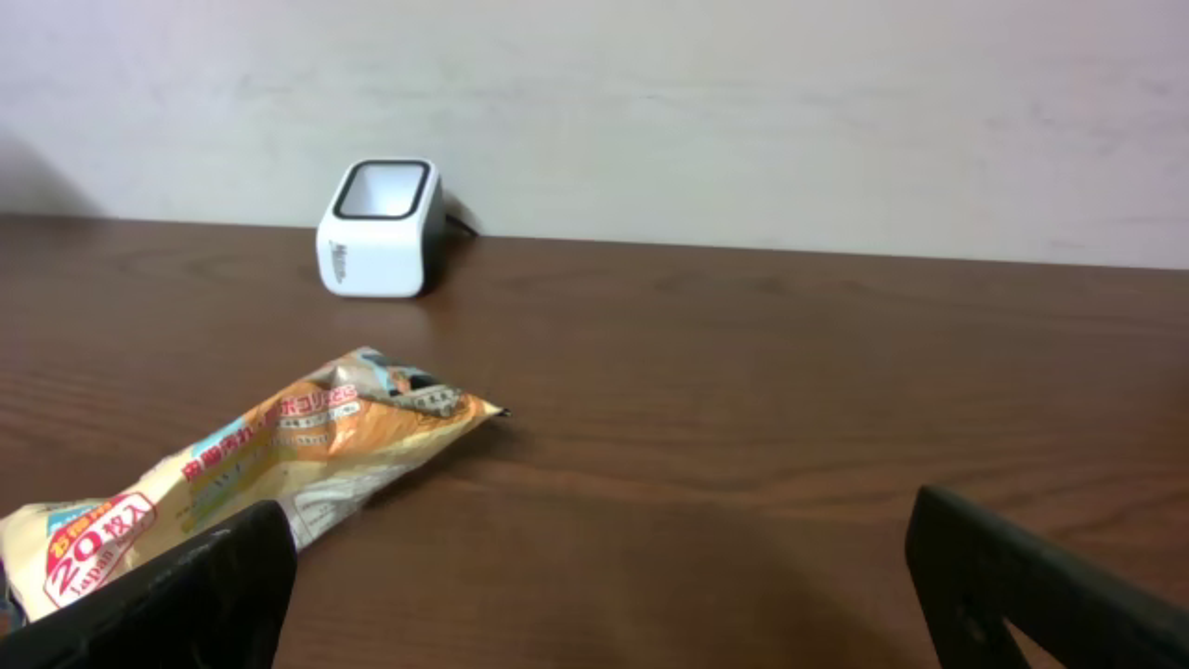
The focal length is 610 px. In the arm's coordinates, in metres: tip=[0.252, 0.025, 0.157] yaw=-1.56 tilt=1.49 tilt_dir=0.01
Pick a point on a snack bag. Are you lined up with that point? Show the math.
Snack bag: pixel (361, 420)
Where the gripper would land if lowered straight down: below the image
Gap right in the image ~ -0.111 m
Gap up in the image ~ 0.164 m
Image right, in the arm's axes = (cos(yaw), sin(yaw)) = (cos(-1.56), sin(-1.56)) = (0.011, -1.000)
Image up, in the arm's axes = (-sin(yaw), cos(yaw)) = (1.000, 0.011)
Move = gap right * image right + gap up * image up = -0.111 * (0.011, -1.000) + 0.164 * (1.000, 0.011) = (0.163, 0.113) m
Goal = tip + move = (0.252, 0.025) + (0.163, 0.113) = (0.415, 0.138) m
Distance to move = sqrt(0.163**2 + 0.113**2) = 0.198 m
Lined up (within 0.02 m)? 0.198 >= 0.02, so no
